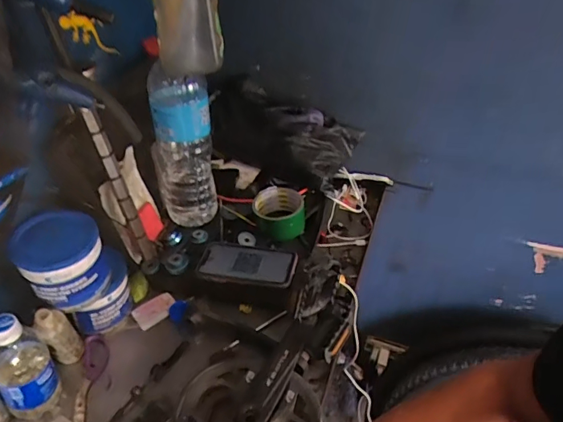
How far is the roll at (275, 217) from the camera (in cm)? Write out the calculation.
Opposite edges: (278, 186), (278, 241)
Real size parallel to the image plane ≈ 9.4 cm
Apparent size = 241 − 186 = 55 px
Focal length ≈ 450 px
Distance from the camera = focal length × real size ÷ apparent size = 450 × 9.4 ÷ 55 = 76.9 cm
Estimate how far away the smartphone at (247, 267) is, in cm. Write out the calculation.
Opposite edges: (201, 258), (294, 272)
Real size parallel to the image plane ≈ 15.1 cm
Apparent size = √((294 − 201)² + (272 − 258)²) = 94 px
Distance from the camera = focal length × real size ÷ apparent size = 450 × 15.1 ÷ 94 = 72.3 cm
